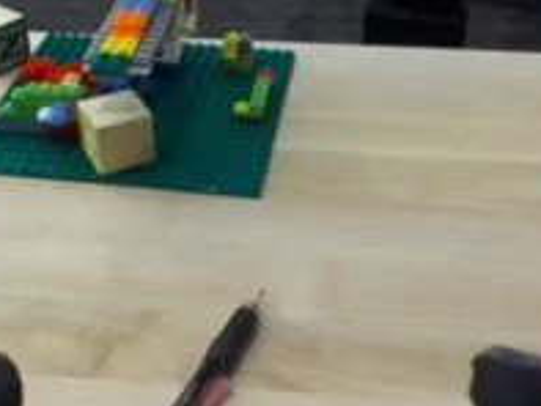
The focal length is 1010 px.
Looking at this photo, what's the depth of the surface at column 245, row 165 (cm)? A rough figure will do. 53
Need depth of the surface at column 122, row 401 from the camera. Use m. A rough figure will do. 0.39
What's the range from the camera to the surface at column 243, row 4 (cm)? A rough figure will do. 275
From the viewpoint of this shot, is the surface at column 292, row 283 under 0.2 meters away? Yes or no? No.
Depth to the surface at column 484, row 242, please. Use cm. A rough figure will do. 48
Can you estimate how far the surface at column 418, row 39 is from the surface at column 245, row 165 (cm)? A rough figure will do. 107
